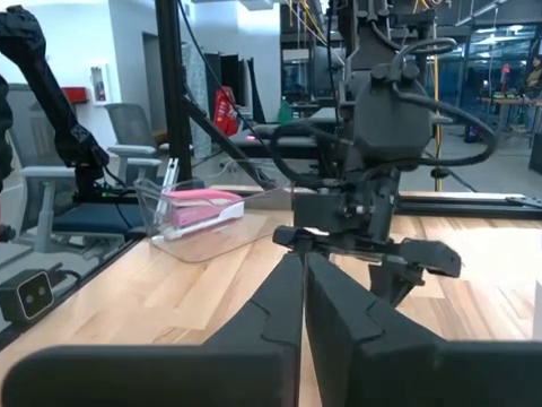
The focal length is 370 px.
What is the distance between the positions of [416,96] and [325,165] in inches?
37.77

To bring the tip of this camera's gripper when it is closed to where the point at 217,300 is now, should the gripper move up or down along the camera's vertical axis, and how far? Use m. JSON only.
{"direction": "down", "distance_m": 0.101}

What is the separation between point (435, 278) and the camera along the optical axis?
495 mm

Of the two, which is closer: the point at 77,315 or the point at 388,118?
the point at 388,118

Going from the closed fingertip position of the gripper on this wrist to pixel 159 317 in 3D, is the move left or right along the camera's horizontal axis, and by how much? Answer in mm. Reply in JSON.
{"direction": "left", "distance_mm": 139}

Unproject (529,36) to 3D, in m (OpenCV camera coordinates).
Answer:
(3.213, -2.072, 4.551)

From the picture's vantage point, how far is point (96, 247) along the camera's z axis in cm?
163.3

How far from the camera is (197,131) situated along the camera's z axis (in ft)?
2.629

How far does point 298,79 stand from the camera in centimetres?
475.0

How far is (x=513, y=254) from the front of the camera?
558 mm

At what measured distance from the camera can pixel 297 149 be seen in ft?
4.245

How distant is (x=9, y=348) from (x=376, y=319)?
0.433 metres

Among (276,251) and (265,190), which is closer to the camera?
(276,251)

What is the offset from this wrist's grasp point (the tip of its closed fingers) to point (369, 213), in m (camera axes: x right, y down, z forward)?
(0.078, -0.011, 0.217)

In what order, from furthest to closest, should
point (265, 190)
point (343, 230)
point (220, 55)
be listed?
point (220, 55) > point (265, 190) > point (343, 230)

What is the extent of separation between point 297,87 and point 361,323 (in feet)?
16.303

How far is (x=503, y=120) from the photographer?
15.925ft

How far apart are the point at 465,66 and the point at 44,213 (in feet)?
16.987

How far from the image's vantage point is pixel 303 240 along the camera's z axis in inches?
14.83

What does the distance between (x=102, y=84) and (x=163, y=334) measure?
526.5cm

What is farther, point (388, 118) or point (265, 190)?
point (265, 190)

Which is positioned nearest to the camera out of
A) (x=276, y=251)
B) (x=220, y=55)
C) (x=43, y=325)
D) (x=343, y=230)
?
(x=343, y=230)

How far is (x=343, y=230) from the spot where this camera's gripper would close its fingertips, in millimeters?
229

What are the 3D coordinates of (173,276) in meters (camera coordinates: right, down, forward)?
(-0.137, 0.102, 0.512)

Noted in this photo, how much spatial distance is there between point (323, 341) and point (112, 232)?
156.7 cm

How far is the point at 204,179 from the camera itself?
807 mm

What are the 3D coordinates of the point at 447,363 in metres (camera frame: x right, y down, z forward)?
(0.018, 0.016, 0.037)
